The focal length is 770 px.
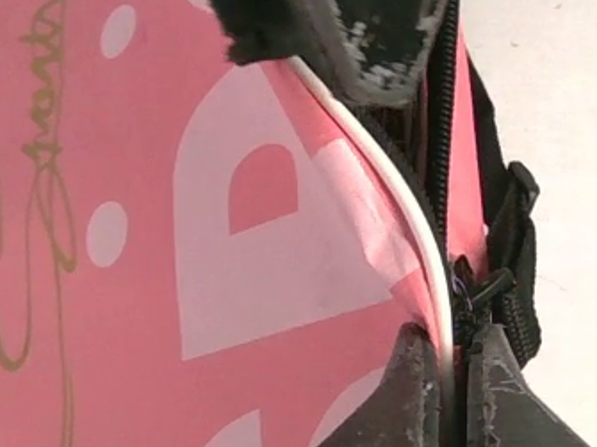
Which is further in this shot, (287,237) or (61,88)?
(61,88)

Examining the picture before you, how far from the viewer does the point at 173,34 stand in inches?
9.27

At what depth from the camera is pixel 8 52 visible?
12.02 inches

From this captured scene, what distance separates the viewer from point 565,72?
1.060ft

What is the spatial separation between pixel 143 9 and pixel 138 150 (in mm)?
47

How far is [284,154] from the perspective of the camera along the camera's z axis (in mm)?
188

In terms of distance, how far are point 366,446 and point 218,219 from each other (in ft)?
0.394

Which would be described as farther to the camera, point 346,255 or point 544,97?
point 544,97

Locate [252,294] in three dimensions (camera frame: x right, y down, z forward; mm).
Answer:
(-10, 17, 184)

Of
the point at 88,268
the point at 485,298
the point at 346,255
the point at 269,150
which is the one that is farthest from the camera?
the point at 88,268

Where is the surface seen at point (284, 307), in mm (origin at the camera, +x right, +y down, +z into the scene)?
(-2, 19, 175)

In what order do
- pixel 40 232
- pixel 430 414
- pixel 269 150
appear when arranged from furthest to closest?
1. pixel 40 232
2. pixel 269 150
3. pixel 430 414

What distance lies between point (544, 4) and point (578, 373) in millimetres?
163

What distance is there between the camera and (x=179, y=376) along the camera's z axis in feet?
0.650

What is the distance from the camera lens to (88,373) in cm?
22.9

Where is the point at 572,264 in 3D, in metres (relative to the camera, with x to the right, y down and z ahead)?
(0.118, 0.018, 0.314)

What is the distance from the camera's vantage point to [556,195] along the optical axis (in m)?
0.317

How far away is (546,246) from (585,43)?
0.093 metres

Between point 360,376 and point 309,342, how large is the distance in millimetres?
17

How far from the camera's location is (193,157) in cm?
21.5

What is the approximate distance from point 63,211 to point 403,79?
16.7 centimetres

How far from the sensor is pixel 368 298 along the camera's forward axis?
15.5cm

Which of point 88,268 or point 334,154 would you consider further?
point 88,268
